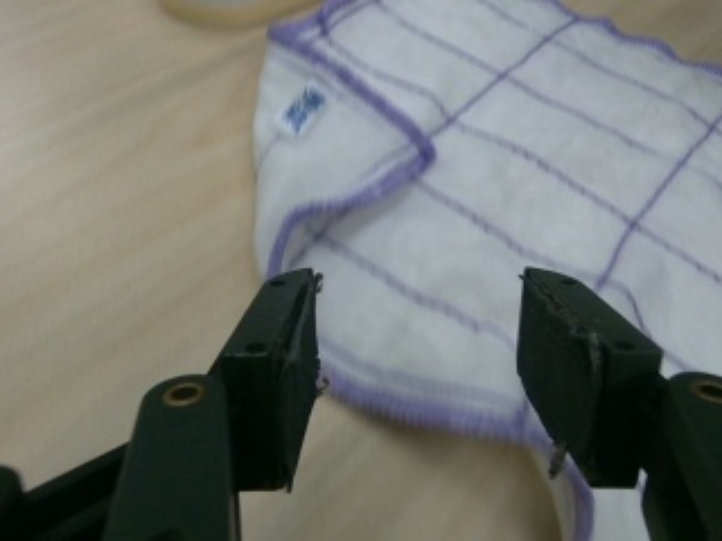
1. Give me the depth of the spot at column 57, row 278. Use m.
0.157 metres.
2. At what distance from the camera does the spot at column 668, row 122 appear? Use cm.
23.6 centimetres.
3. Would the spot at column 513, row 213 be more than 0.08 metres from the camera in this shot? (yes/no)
Yes.
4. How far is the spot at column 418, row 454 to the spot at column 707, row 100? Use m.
0.249 metres.
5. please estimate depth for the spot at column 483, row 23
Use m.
0.270 metres.
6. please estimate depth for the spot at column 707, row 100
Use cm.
25.1 centimetres.
